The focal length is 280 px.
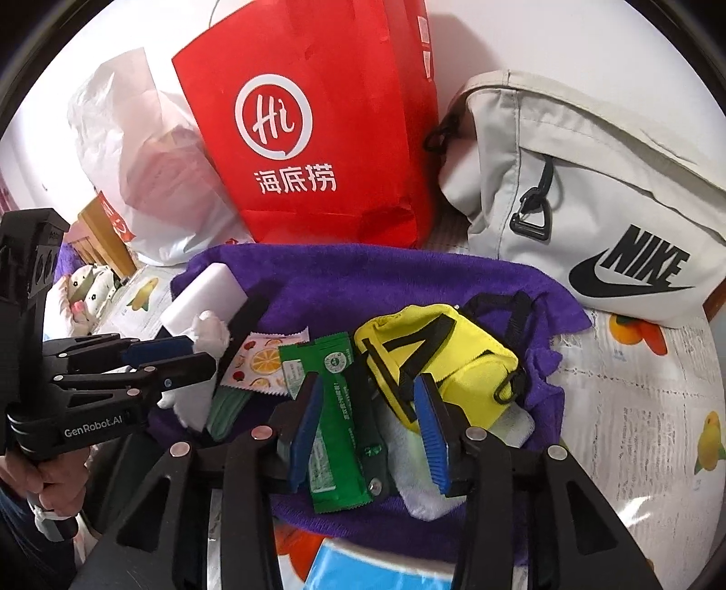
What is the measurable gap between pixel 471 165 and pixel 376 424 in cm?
21.0

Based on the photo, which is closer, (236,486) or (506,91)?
(236,486)

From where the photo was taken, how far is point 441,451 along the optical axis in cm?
7.4

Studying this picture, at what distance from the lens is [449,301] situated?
222 mm

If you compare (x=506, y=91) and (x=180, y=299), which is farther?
(x=180, y=299)

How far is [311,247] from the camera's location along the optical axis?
0.825 ft

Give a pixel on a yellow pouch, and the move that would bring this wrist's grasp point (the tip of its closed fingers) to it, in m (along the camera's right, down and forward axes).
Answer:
[444, 353], offset (0.044, -0.010, 0.033)

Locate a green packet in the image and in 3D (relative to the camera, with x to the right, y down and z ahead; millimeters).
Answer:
(335,436), at (-21, 78, 158)

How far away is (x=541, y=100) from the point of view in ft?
0.400

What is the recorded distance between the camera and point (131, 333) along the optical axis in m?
0.282

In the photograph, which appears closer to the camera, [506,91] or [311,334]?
[506,91]

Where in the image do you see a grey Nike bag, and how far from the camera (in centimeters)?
[590, 205], 14.1 centimeters

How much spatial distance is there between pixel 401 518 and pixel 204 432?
15.5cm

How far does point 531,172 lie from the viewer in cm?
16.2

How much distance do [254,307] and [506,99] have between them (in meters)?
0.270

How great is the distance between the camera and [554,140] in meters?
0.134

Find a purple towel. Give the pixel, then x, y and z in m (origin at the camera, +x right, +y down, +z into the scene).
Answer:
[363,282], at (-0.005, -0.024, 0.249)

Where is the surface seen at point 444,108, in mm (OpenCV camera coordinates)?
(79, -208, 228)

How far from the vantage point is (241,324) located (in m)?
0.227

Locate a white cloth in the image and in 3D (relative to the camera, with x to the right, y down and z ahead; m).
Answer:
(408, 462), at (0.022, 0.086, 0.140)

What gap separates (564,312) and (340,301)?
188 mm

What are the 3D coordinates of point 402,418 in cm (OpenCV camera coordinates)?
(1.7, 5.5, 13.3)

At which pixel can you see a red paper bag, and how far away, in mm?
[317,136], 192 mm
